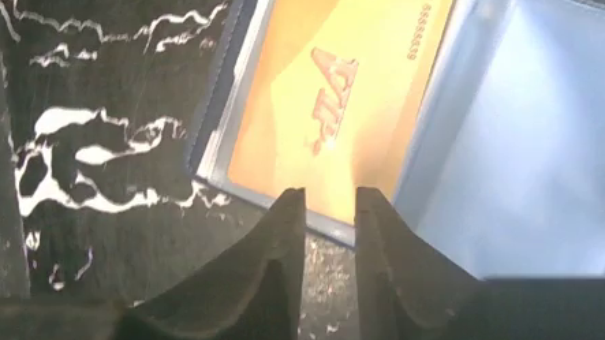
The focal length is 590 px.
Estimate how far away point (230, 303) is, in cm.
7.6
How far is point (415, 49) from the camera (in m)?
0.221
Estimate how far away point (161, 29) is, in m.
0.235
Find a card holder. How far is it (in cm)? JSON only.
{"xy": [579, 100], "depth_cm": 21.4}
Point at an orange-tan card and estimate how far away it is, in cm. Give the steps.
Pixel: (362, 4)
Endpoints: (259, 52), (421, 101)
Apparent size = sqrt((421 - 259)^2 + (101 - 52)^2) = 169 px
True size: about 6.5 cm
Depth = focal length * true size / apparent size = 590 * 6.5 / 169 = 22.7 cm
